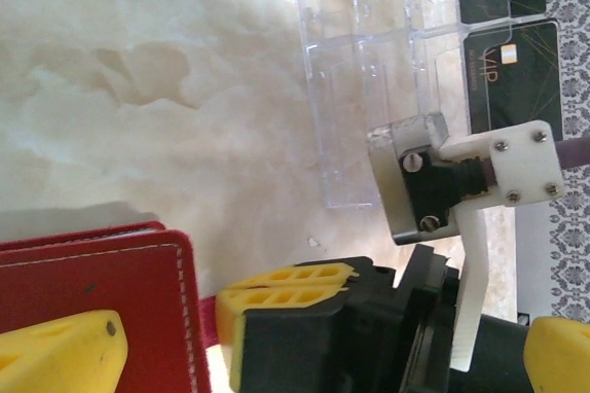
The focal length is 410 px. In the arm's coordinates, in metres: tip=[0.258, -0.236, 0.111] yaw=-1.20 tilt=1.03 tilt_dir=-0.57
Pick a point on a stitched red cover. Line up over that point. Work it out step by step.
Stitched red cover: pixel (134, 270)
Spot straight below the gripper: (116, 286)
Offset right in the image ≈ -0.018 m (as if seen from straight overhead; perspective puts the point's pixel right of the landing spot)
Offset up in the image ≈ 0.012 m
Image right, in the arm's axes = (cos(yaw), sin(yaw)) = (cos(-1.20), sin(-1.20)) = (0.362, -0.932)
Image up, in the arm's axes = (-sin(yaw), cos(yaw)) = (0.932, 0.362)
Move = offset right × image right + offset up × image up = -0.018 × (0.362, -0.932) + 0.012 × (0.932, 0.362) = (0.005, 0.021) m
Target = tip + move = (0.258, -0.236) + (0.005, 0.021) = (0.263, -0.215) m
Distance to move = √(0.005² + 0.021²) = 0.022 m
Lined up to begin with (within 0.02 m)? 0.022 ≥ 0.02, so no
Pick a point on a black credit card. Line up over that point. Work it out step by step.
Black credit card: pixel (512, 65)
Spot straight below the gripper: (116, 286)
Offset right in the image ≈ 0.189 m
Offset up in the image ≈ 0.123 m
Image right, in the arm's axes = (cos(yaw), sin(yaw)) = (cos(-1.20), sin(-1.20)) = (0.362, -0.932)
Image up, in the arm's axes = (-sin(yaw), cos(yaw)) = (0.932, 0.362)
Move = offset right × image right + offset up × image up = 0.189 × (0.362, -0.932) + 0.123 × (0.932, 0.362) = (0.183, -0.132) m
Target = tip + move = (0.258, -0.236) + (0.183, -0.132) = (0.441, -0.368) m
Distance to move = √(0.183² + (-0.132)²) = 0.226 m
Lined up to begin with (within 0.02 m)? 0.226 ≥ 0.02, so no
